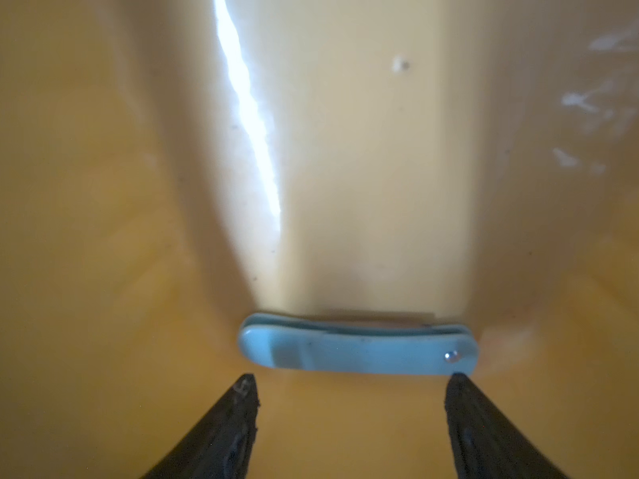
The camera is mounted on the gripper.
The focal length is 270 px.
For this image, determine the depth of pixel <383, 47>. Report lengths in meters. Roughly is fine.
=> 0.06 m
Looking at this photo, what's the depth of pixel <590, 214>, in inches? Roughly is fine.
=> 3 in
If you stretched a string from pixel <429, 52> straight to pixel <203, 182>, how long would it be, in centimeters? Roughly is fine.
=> 7 cm
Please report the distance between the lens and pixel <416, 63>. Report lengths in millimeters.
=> 63 mm
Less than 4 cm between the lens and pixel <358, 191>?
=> nope
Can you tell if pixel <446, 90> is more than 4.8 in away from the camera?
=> nope
